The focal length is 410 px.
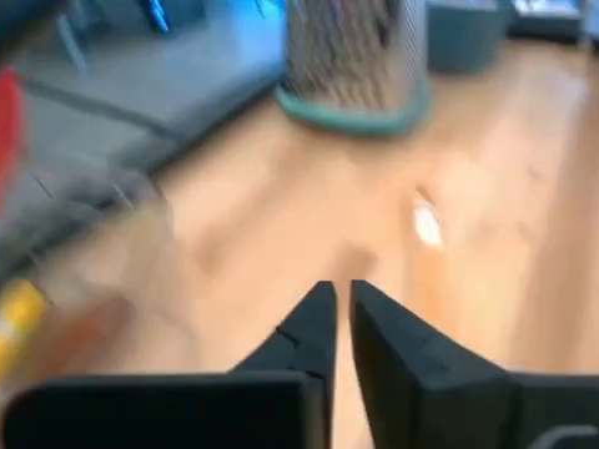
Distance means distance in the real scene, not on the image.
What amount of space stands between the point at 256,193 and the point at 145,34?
12.086 ft

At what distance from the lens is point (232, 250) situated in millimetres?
316

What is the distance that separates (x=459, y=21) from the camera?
1.499ft

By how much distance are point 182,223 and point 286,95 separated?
192 millimetres

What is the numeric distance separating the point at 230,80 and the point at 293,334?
276.6cm

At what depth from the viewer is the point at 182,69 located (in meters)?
2.84

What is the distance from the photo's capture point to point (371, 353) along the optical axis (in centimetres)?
8.0

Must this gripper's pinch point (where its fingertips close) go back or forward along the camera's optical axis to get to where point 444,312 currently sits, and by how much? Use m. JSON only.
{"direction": "forward", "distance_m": 0.148}

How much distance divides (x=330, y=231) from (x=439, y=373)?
10.36 inches

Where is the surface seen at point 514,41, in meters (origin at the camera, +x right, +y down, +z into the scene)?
(0.310, -0.263, 0.572)

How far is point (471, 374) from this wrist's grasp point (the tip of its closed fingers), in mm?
53

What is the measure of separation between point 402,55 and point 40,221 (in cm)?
34.6

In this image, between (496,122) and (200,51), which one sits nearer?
(496,122)

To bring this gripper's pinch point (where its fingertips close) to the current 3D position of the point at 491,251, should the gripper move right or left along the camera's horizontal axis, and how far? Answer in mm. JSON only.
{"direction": "right", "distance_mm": 128}

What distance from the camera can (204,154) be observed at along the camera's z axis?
0.42 meters

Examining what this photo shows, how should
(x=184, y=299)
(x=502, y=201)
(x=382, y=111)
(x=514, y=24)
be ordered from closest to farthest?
(x=184, y=299) → (x=502, y=201) → (x=382, y=111) → (x=514, y=24)

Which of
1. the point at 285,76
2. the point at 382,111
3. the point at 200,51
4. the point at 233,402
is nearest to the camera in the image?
the point at 233,402

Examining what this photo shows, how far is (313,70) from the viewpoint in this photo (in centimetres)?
41.2

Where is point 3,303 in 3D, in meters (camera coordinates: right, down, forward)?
(-0.204, 0.055, 0.280)

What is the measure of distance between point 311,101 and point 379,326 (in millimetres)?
381

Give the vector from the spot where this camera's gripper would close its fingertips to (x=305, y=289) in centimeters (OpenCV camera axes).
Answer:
(-0.9, 2.5, 17.2)

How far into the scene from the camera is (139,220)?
0.35 m

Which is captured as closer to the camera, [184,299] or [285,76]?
[184,299]

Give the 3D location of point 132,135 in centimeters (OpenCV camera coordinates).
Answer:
(-90.2, -48.3, 220.6)

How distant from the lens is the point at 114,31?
11.595ft

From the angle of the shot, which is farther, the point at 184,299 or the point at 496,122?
the point at 496,122

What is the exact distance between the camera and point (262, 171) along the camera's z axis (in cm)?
39.0
